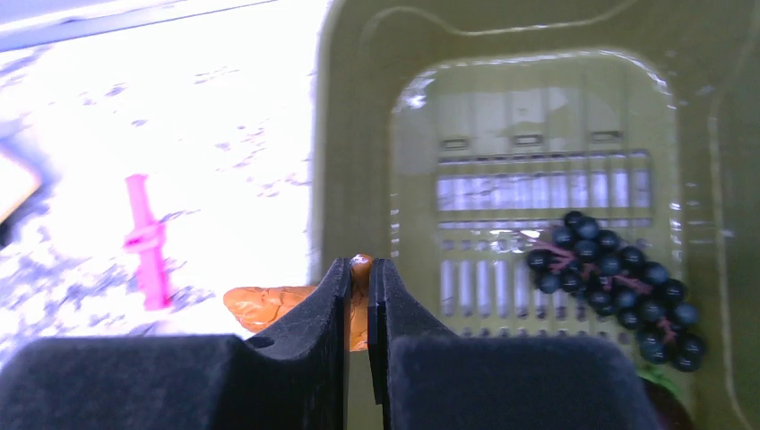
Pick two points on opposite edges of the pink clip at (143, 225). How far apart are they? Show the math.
Actual size ≈ 15.3 cm
Opposite edges: (140, 175), (149, 309)
Size in pixels = √((149 − 140)² + (309 − 175)²) = 134 px
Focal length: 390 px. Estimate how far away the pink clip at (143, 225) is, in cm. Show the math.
Depth = focal length × actual size / size in pixels = 390 × 15.3 / 134 = 44.5 cm
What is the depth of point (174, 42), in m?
0.456
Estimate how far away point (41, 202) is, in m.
0.477
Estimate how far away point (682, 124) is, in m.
0.314
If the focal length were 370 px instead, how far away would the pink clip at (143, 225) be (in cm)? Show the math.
Depth = focal length × actual size / size in pixels = 370 × 15.3 / 134 = 42.2 cm
